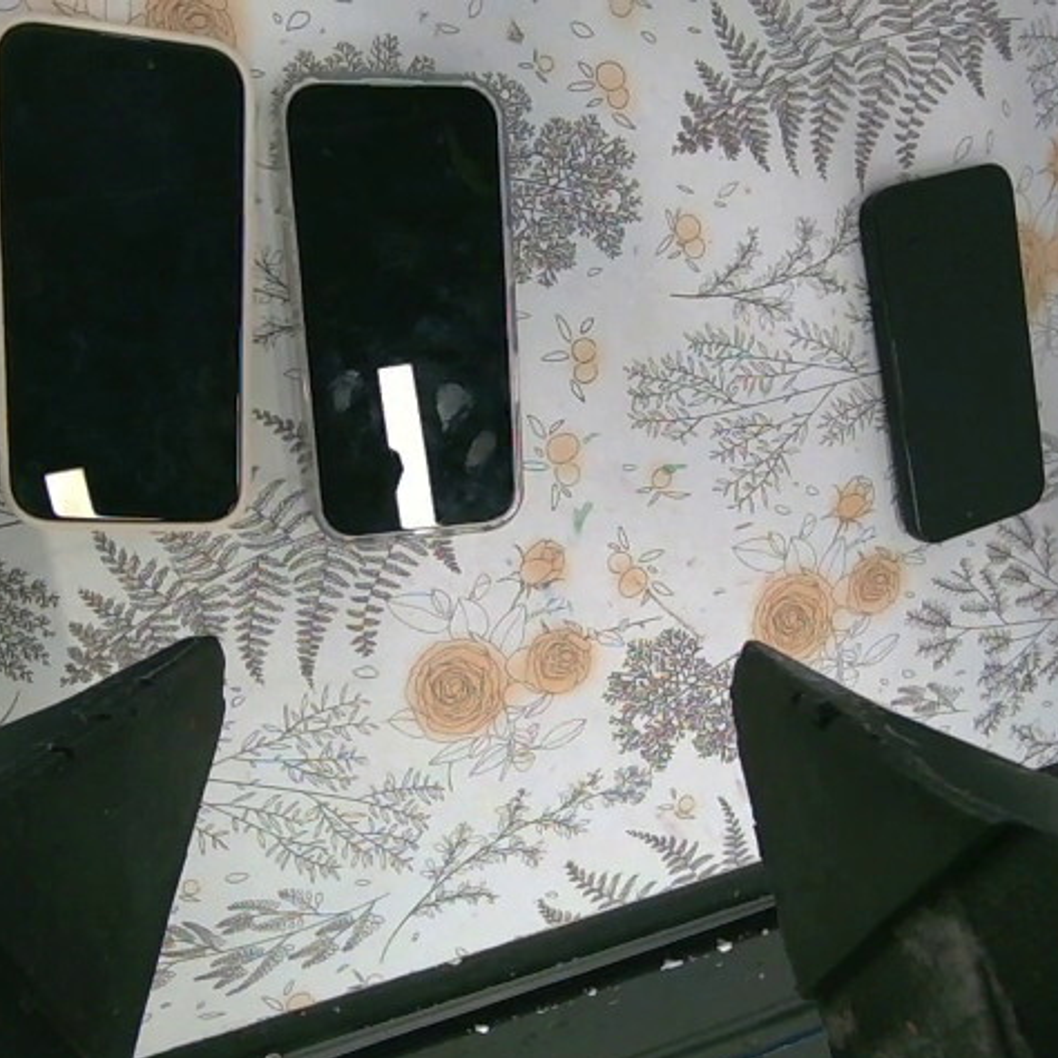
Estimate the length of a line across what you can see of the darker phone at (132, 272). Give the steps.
Real span ≈ 7.0 cm
Edge pixels: (1, 272), (242, 272)
Span in pixels = 242 − 1 = 241 px
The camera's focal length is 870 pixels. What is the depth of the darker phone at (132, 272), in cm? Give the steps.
Depth = focal length × real span / span in pixels = 870 × 7.0 / 241 = 25.3 cm
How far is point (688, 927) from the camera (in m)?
0.381
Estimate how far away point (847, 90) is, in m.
0.333
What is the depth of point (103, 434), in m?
0.271
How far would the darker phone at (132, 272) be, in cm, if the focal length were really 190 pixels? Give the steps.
Depth = focal length × real span / span in pixels = 190 × 7.0 / 241 = 5.5 cm
